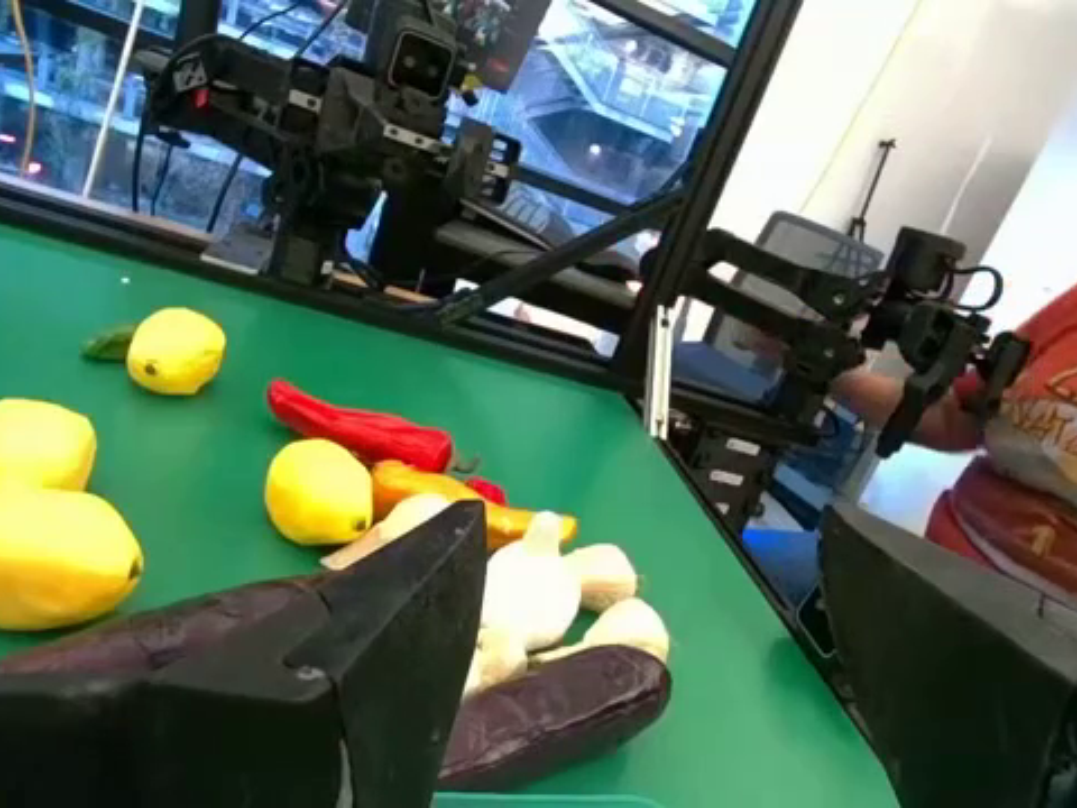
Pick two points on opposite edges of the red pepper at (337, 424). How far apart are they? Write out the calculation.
Actual size ≈ 11.8 cm
Opposite edges: (270, 403), (450, 460)
Size in the image = √((450 - 270)² + (460 - 403)²) = 189 px
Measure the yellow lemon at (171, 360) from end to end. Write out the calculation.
Actual size ≈ 5.6 cm
Opposite edges: (160, 391), (192, 310)
Size in the image = √((192 - 160)² + (391 - 310)²) = 87 px
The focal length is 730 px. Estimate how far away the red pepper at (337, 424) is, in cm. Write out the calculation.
Distance = focal length · actual size / size in the image = 730 · 11.8 / 189 = 45.6 cm
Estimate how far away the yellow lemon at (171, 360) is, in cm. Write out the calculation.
Distance = focal length · actual size / size in the image = 730 · 5.6 / 87 = 47.0 cm
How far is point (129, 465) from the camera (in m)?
0.386
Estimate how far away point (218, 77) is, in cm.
74.5
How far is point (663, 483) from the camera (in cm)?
63.5
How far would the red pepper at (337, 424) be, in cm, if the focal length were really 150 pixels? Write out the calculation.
Distance = focal length · actual size / size in the image = 150 · 11.8 / 189 = 9.4 cm
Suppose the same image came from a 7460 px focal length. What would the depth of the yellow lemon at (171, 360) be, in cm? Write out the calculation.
Distance = focal length · actual size / size in the image = 7460 · 5.6 / 87 = 480.2 cm
